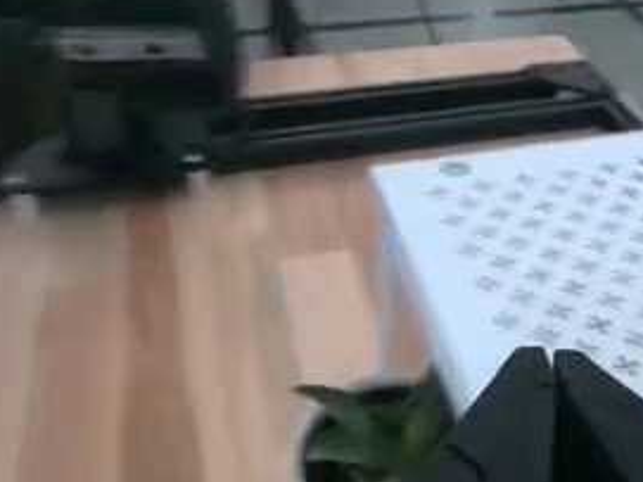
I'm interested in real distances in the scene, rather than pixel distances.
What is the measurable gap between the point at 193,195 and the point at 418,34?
243.4cm

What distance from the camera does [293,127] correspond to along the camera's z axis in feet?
1.896

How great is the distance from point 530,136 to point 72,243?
32.6 cm

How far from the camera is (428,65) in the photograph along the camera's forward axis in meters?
0.667

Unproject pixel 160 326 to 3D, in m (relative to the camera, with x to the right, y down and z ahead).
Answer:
(-0.083, 0.046, 0.439)

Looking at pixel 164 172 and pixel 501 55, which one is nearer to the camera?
pixel 164 172

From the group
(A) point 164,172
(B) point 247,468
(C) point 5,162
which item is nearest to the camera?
(C) point 5,162

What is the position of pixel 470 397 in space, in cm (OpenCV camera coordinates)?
(3.7, 3.9, 18.7)

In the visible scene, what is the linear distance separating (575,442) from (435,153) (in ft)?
1.621

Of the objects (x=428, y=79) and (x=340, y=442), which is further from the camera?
(x=428, y=79)

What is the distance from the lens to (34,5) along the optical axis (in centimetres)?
25.0

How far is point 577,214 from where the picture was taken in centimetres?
24.0

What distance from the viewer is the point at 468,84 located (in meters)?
0.613

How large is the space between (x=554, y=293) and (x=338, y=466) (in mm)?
104

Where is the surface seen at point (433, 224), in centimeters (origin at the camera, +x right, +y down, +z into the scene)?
(3.5, -0.5, 24.1)

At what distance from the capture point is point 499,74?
636mm

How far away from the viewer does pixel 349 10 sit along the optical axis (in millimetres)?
2987

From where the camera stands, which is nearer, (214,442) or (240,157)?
(214,442)

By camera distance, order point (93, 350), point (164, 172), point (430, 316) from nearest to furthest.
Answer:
point (430, 316) < point (93, 350) < point (164, 172)

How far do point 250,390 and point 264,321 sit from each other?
0.163ft

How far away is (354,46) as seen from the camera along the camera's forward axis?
2.745 metres

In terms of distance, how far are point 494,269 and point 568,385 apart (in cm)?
13.8

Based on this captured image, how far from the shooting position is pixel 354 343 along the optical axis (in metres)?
0.417
